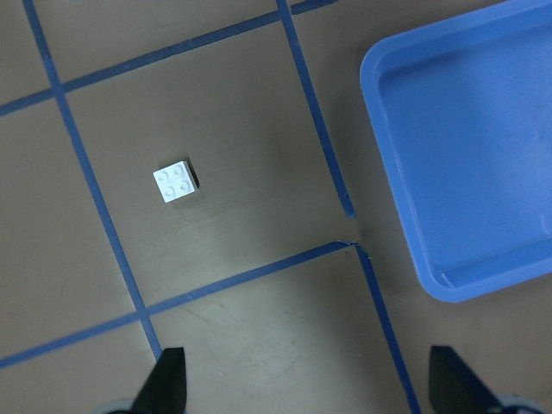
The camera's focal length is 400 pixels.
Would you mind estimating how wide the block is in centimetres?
3.7
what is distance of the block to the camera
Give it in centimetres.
39.9
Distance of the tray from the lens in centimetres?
39.0
